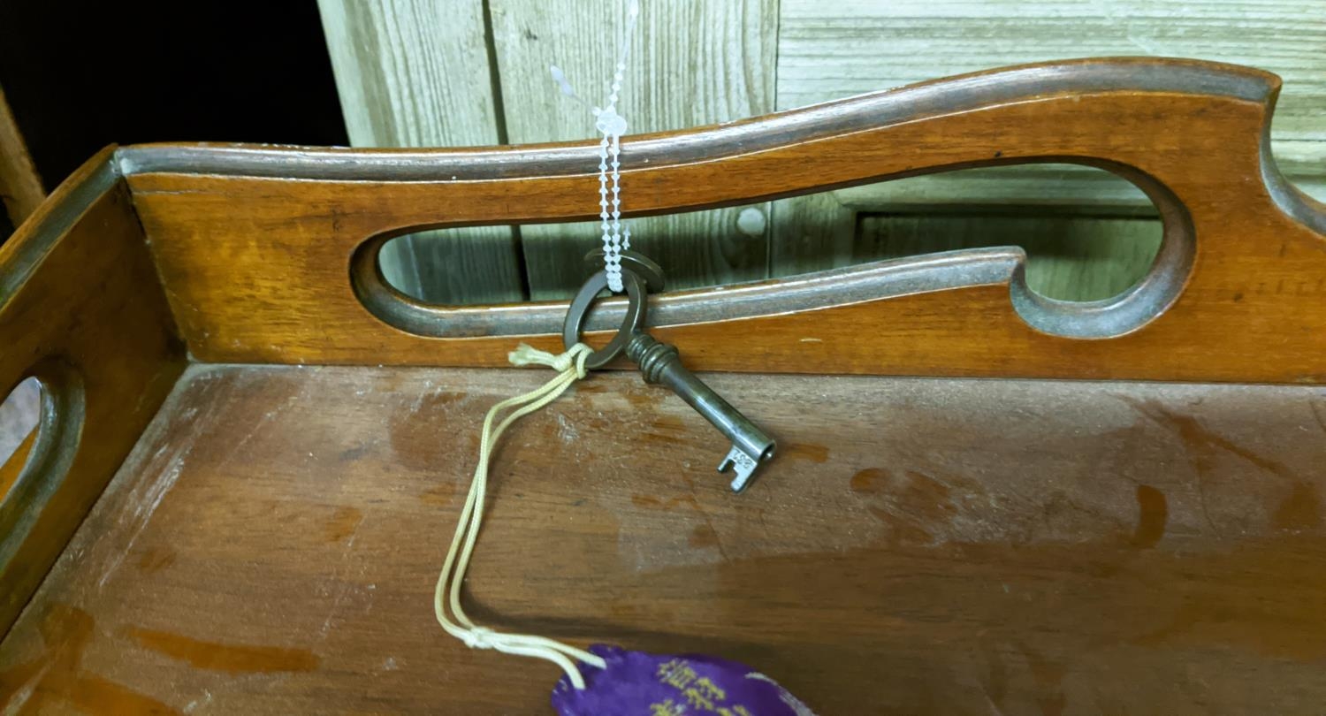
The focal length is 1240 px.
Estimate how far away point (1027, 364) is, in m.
0.384
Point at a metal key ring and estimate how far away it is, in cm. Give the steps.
Pixel: (628, 320)
Opposite edges: (569, 349), (638, 276)
Size in the image = √((638 - 569)² + (349 - 276)²) = 100 px
Real size ≈ 3.1 cm
Depth = focal length × real size / size in the image = 1240 × 3.1 / 100 = 38.4 cm
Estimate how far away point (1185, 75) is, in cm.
33.4
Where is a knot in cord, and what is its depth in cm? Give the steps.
Pixel: (552, 360)
Opposite edges: (506, 355), (586, 360)
Size in the image = √((586 - 506)² + (360 - 355)²) = 80 px
Real size ≈ 2.5 cm
Depth = focal length × real size / size in the image = 1240 × 2.5 / 80 = 38.8 cm
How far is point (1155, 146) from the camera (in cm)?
34.2
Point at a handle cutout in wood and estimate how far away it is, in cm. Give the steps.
Pixel: (821, 292)
Opposite edges: (363, 305), (1185, 272)
Size in the image = √((1185 - 363)² + (305 - 272)²) = 823 px
Real size ≈ 25.1 cm
Depth = focal length × real size / size in the image = 1240 × 25.1 / 823 = 37.8 cm
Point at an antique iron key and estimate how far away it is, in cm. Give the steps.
Pixel: (666, 365)
Opposite edges: (586, 256), (758, 466)
Size in the image = √((758 - 586)² + (466 - 256)²) = 271 px
Real size ≈ 8.2 cm
Depth = focal length × real size / size in the image = 1240 × 8.2 / 271 = 37.5 cm
